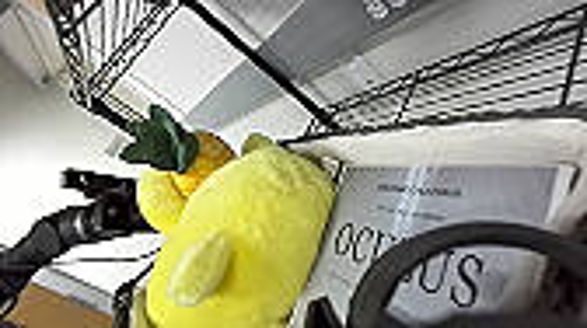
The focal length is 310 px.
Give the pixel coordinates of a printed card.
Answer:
(410,204)

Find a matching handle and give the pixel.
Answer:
(455, 263)

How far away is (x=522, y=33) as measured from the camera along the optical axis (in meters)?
0.457
